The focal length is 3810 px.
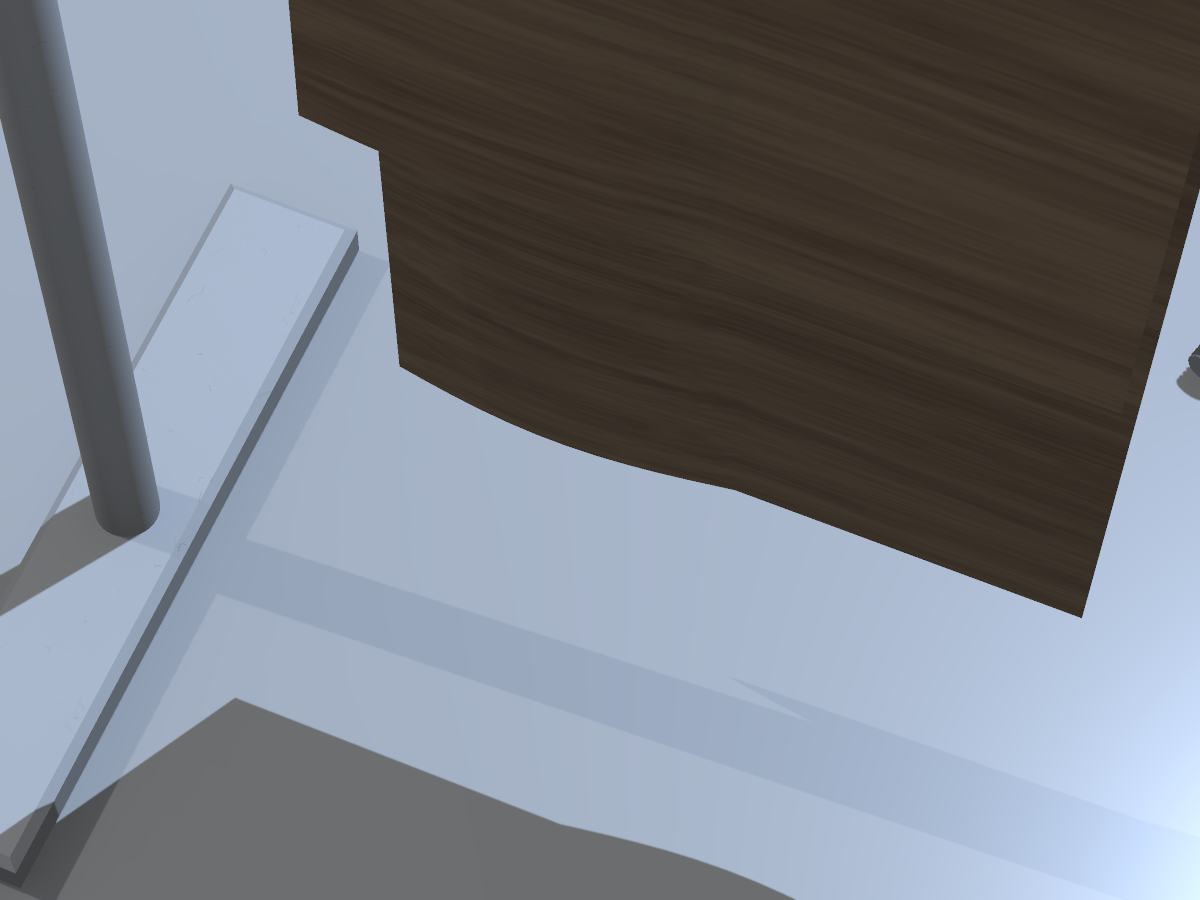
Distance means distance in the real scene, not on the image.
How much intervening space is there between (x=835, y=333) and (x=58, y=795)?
211 millimetres

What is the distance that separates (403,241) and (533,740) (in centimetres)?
14.5

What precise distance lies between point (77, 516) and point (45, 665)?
0.111 ft

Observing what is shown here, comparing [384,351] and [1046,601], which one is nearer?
[1046,601]

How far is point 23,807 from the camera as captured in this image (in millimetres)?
750

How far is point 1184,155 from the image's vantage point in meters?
0.505

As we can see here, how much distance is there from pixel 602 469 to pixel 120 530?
4.01 inches

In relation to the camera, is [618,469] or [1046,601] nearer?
[1046,601]

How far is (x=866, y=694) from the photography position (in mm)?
776

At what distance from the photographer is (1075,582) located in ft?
2.213

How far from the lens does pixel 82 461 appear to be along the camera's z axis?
758mm

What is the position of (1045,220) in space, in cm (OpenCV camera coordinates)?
(6.2, -3.2, 53.1)

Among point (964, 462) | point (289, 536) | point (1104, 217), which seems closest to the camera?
point (1104, 217)

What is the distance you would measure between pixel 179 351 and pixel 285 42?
89 mm

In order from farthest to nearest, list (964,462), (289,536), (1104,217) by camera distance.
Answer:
(289,536)
(964,462)
(1104,217)

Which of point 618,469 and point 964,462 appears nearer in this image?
point 964,462

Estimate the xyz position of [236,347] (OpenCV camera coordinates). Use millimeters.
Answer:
(-76, -22, 799)

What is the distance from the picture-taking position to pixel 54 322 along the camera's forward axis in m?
0.704

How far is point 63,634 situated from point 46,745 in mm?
24

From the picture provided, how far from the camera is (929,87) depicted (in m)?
0.516

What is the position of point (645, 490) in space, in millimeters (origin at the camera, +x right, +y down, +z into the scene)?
(10, 8, 798)

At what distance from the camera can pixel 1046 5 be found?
19.31 inches

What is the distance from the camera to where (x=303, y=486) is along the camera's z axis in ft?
2.616
